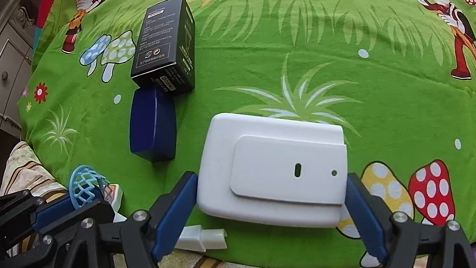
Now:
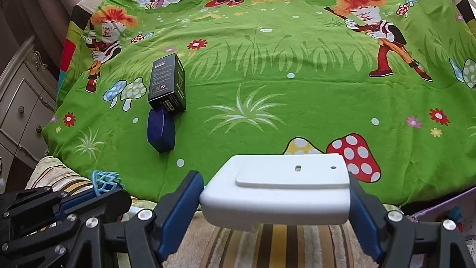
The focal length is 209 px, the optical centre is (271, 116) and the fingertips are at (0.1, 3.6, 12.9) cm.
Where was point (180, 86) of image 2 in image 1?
[186, 50]
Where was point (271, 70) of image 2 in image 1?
[334, 38]
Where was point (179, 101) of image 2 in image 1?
[183, 77]
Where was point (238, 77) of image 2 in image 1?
[283, 42]
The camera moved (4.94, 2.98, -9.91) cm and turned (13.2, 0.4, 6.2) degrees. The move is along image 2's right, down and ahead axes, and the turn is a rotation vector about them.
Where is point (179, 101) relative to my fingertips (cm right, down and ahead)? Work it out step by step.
Same point in image 1: (183, 77)
Lens distortion: small
Without the rotation = (183, 77) rotated by (-13.2, -0.4, -6.2) degrees = (181, 135)
Shift in y = 135 − 101 = 34 px
Pixels from centre = 135 − 116 = 19 px
Depth = (focal length × move down − pixels from centre × move ahead) / shift = (209 × 2.98 − 19 × (-9.91)) / 34 = (622.82 − (-188.29)) / 34 = 811.11 / 34 = 23.9 cm
Right of the camera ≈ -11.4 cm
Down from the camera ≈ -1.9 cm
Offset = (right, down, depth) − fingertips = (-11.4, -1.9, 23.9) − (0.1, 3.6, 12.9) = (-11.5, -5.5, 11.0) cm
If I closed now, would that point be between the fingertips? no
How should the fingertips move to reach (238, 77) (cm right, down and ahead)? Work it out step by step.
Same point in image 1: (283, 42)
Lens distortion: small
Without the rotation = (283, 42) rotated by (-13.2, -0.4, -6.2) degrees = (276, 92)
Shift in x = 276 − 238 = 38 px
Pixels from centre = 276 − 271 = 5 px
Depth = (focal length × move right − pixels from centre × move ahead) / shift = (209 × 4.94 − 5 × (-9.91)) / 38 = (1032.46 − (-49.55)) / 38 = 1082.01 / 38 = 28.5 cm
Right of the camera ≈ -4.5 cm
Down from the camera ≈ -5.5 cm
Offset = (right, down, depth) − fingertips = (-4.5, -5.5, 28.5) − (0.1, 3.6, 12.9) = (-4.6, -9.1, 15.6) cm
If I closed now, would that point be between the fingertips? no
